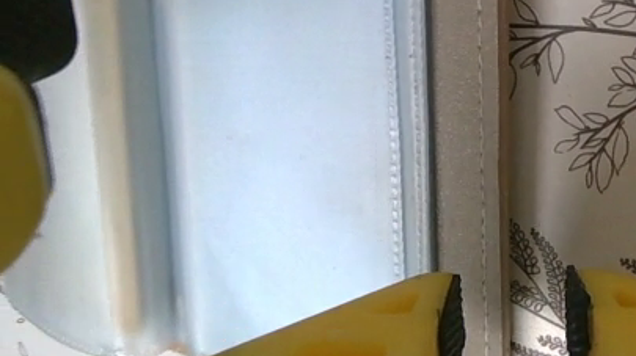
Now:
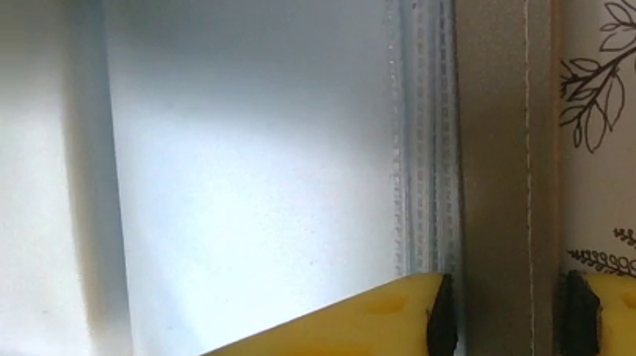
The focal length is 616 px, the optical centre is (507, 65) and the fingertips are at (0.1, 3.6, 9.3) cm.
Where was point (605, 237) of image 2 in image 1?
[611, 264]
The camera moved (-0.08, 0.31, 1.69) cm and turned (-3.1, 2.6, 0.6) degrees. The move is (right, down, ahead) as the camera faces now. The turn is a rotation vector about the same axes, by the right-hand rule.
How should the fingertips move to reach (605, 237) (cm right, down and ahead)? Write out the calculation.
Same point in image 1: (611, 264)
Lens distortion: small
Without the rotation = (611, 264) rotated by (3.1, -2.6, -0.6) degrees = (583, 226)
Parallax in x = 583 - 605 = -22 px
Pixels from centre = 583 - 507 = 76 px
Depth = (focal length × move right - pixels from centre × move ahead) / parallax = (616 × (-0.08) - 76 × 1.69) / (-22) = (-49.28 - 128.44) / (-22) = -177.72 / (-22) = 8.1 cm
Right of the camera = (x - centre x) × depth / focal length = (605 - 507) × 8.1 / 616 = 1.3 cm
Down from the camera = (y - centre y) × depth / focal length = (237 - 65) × 8.1 / 616 = 2.3 cm
From the fingertips = (right, down, depth) - fingertips = (1.3, 2.3, 8.1) - (0.1, 3.6, 9.3) = (1.2, -1.3, -1.2) cm
Between the fingers? maybe
